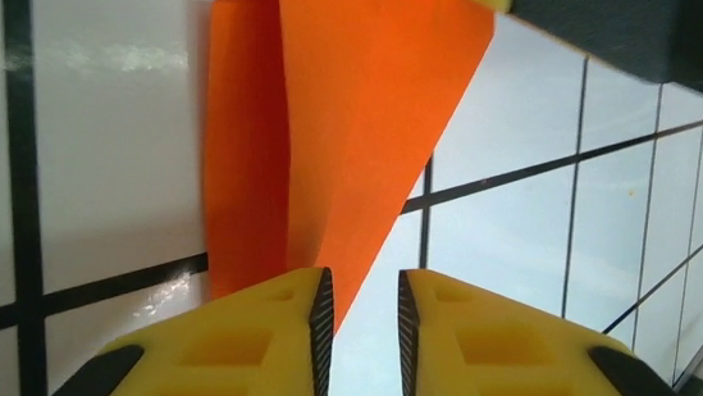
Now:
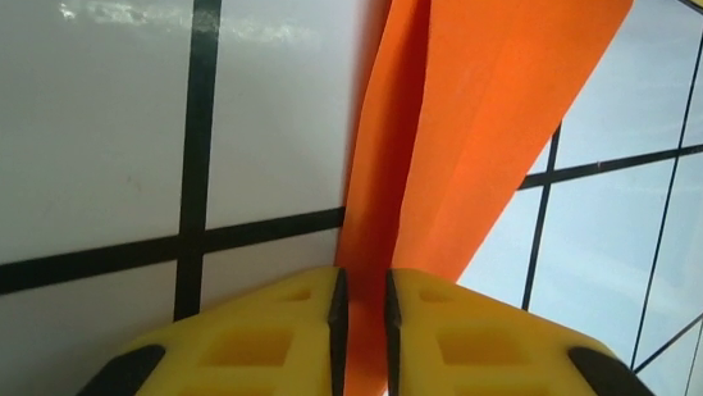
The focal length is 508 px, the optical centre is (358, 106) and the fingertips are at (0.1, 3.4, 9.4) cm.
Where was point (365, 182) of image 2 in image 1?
[229, 226]
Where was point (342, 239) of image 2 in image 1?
[211, 279]
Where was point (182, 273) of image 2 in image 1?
[24, 337]
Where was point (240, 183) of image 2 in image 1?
[78, 248]
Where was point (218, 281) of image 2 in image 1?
[63, 341]
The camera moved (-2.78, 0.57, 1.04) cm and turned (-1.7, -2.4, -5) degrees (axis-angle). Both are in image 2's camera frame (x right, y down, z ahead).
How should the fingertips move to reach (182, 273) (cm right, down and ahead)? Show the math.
In image 1: (24, 337)
Lens distortion: small
With the camera's turn undone = (24, 337) rotated by (1.7, 2.4, 5) degrees = (40, 285)
Disparity in x = 40 - 182 = -142 px
Pixels from centre = 40 - 358 = -318 px
Depth = (focal length * move right - pixels from centre * move ahead) / disparity = (508 * (-2.78) - (-318) * 1.04) / (-142) = (-1412.24 - (-330.72)) / (-142) = -1081.52 / (-142) = 7.6 cm
Right of the camera = (x - centre x) * depth / focal length = (182 - 358) * 7.6 / 508 = -2.6 cm
Down from the camera = (y - centre y) * depth / focal length = (273 - 106) * 7.6 / 508 = 2.5 cm
From the fingertips = (right, down, depth) - fingertips = (-2.6, 2.5, 7.6) - (0.1, 3.4, 9.4) = (-2.7, -0.9, -1.8) cm
Between the fingers? maybe
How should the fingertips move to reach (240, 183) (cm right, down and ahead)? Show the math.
In image 1: (78, 248)
Lens distortion: small
With the camera's turn undone = (78, 248) rotated by (1.7, 2.4, 5) degrees = (97, 206)
Disparity in x = 97 - 240 = -143 px
Pixels from centre = 97 - 358 = -261 px
Depth = (focal length * move right - pixels from centre * move ahead) / disparity = (508 * (-2.78) - (-261) * 1.04) / (-143) = (-1412.24 - (-271.44)) / (-143) = -1140.8 / (-143) = 8.0 cm
Right of the camera = (x - centre x) * depth / focal length = (240 - 358) * 8.0 / 508 = -1.9 cm
Down from the camera = (y - centre y) * depth / focal length = (183 - 106) * 8.0 / 508 = 1.2 cm
From the fingertips = (right, down, depth) - fingertips = (-1.9, 1.2, 8.0) - (0.1, 3.4, 9.4) = (-2.0, -2.2, -1.4) cm
Between the fingers? no
